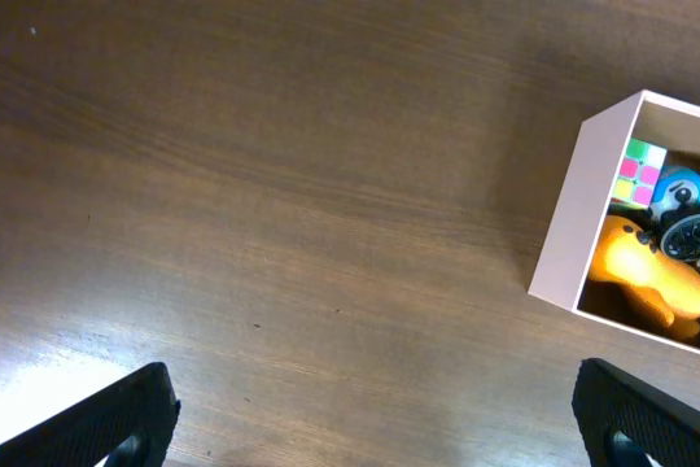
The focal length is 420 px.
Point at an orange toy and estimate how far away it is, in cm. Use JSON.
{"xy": [670, 293], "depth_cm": 36.6}
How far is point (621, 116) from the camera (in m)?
0.349
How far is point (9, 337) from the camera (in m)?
0.436
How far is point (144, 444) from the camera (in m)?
0.084
